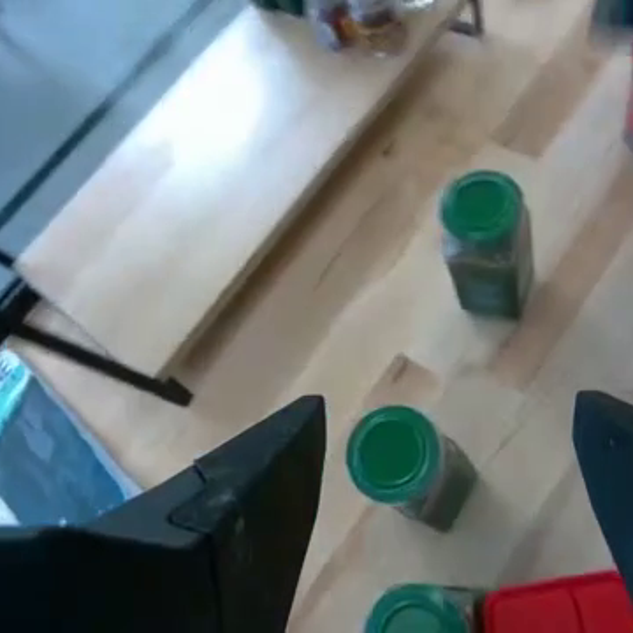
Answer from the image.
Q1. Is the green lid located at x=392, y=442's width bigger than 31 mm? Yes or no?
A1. Yes

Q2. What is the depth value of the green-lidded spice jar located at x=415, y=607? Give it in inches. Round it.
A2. It's roughly 9 in from the lens.

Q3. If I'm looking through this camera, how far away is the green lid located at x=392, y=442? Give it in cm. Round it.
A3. 26 cm from the camera.

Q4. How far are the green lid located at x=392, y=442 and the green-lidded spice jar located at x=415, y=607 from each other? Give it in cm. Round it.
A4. ~7 cm

